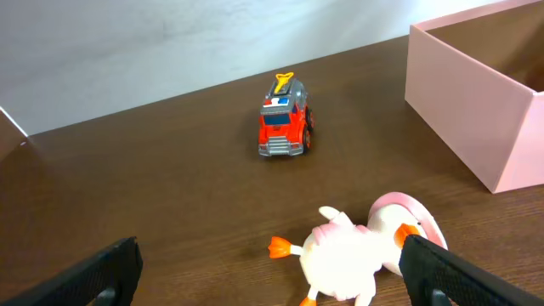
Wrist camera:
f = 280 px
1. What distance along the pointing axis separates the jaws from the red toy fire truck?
about 237 mm
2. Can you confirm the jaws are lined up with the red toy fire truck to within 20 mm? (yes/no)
no
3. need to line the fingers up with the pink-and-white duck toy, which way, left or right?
right
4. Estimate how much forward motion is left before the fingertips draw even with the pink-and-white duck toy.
about 72 mm
